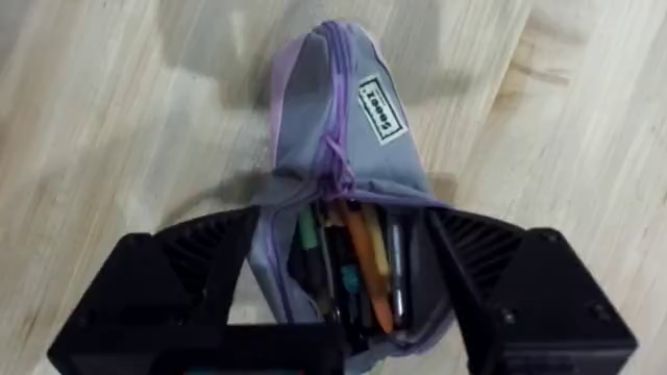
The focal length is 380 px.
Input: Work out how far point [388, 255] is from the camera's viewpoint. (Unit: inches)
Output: 9.5
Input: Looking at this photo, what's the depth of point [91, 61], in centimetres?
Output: 26.3
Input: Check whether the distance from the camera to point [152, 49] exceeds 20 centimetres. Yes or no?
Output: Yes.
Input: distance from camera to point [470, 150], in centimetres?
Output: 27.3
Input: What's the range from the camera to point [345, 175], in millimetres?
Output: 214
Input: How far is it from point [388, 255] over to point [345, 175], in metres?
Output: 0.063
